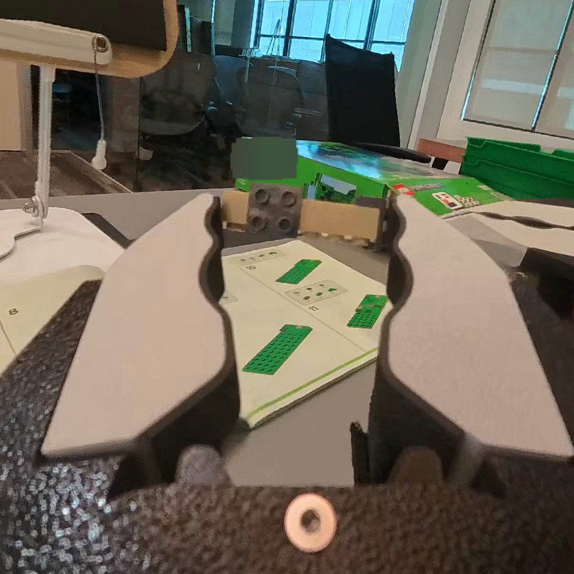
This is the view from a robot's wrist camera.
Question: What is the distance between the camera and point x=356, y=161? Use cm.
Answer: The depth is 53.6 cm.

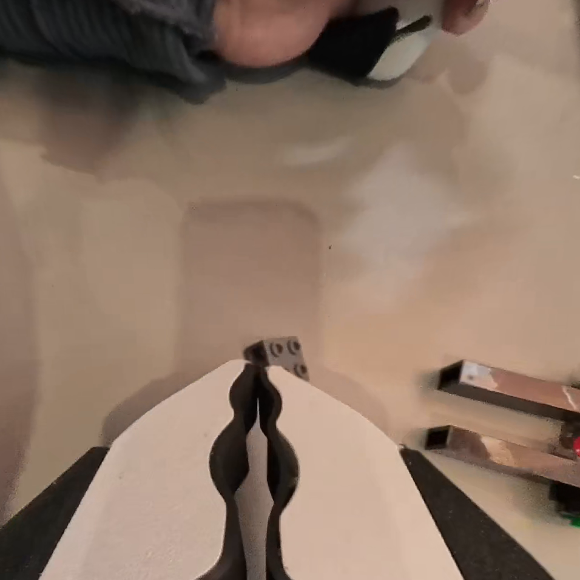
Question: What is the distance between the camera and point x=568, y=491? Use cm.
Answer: The depth is 16.2 cm.

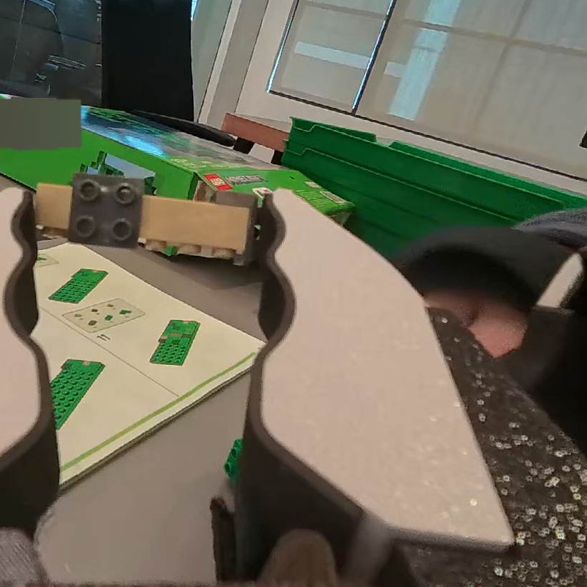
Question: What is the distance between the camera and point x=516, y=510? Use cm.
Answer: The depth is 7.4 cm.

